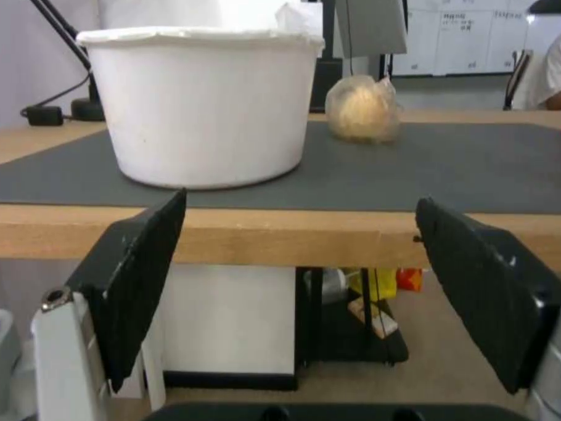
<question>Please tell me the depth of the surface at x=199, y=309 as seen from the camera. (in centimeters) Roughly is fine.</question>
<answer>about 106 centimeters</answer>
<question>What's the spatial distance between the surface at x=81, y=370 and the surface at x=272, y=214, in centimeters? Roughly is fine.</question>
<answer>about 19 centimeters</answer>
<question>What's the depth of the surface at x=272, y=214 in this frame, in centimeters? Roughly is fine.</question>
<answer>about 25 centimeters</answer>
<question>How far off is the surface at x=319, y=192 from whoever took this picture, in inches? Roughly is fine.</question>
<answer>about 11 inches</answer>
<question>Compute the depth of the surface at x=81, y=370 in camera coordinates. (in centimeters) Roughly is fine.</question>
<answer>about 6 centimeters</answer>
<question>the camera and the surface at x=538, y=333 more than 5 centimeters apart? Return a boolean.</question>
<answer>true</answer>
